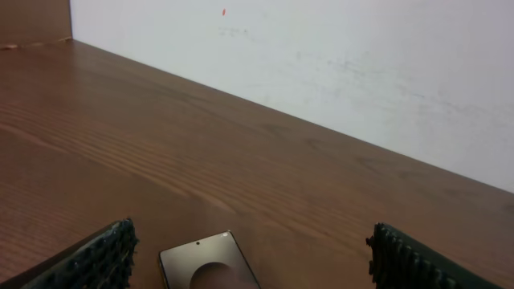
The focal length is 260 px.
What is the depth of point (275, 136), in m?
0.510
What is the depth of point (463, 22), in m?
0.475
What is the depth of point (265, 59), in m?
0.564
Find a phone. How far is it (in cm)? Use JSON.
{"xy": [204, 264], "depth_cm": 24.2}
